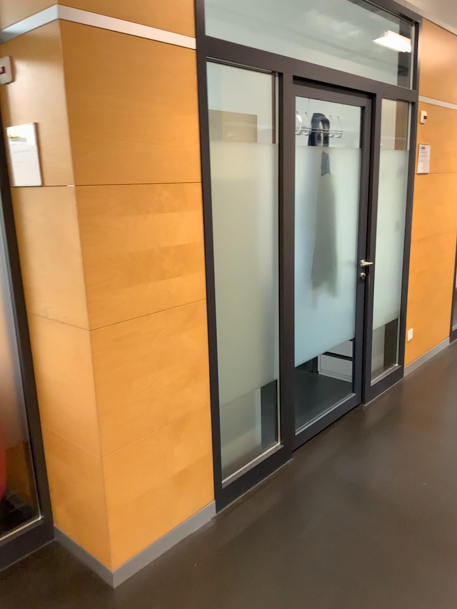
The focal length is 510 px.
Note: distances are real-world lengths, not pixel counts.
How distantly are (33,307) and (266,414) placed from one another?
6.18 feet

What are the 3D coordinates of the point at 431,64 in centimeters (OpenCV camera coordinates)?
(149, -171, 371)

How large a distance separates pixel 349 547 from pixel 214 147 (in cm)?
190

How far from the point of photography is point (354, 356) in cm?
349

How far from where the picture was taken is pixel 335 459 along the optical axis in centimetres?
290

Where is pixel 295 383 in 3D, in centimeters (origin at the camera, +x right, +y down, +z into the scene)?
(52, 66, 391)

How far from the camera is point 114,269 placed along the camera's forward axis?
6.05ft

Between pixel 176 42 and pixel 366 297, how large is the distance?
215 centimetres

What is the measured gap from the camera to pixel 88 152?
1697 millimetres

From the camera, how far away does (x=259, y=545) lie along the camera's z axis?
7.35 feet

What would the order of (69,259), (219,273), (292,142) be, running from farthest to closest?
(292,142)
(219,273)
(69,259)

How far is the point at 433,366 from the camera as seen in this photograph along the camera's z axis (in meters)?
4.26

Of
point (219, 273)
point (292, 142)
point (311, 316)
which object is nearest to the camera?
point (219, 273)

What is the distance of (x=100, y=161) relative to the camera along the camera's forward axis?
1736 mm

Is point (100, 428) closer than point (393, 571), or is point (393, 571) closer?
point (100, 428)

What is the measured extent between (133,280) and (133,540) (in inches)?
42.7

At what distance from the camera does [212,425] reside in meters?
2.38

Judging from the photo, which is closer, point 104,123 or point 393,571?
point 104,123

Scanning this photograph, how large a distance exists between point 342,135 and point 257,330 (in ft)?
8.05

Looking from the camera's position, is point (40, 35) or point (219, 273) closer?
point (40, 35)

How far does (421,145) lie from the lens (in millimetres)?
3740

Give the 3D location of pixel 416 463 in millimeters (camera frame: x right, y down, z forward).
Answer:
(1053, 925, 2816)

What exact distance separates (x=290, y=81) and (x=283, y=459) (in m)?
2.06
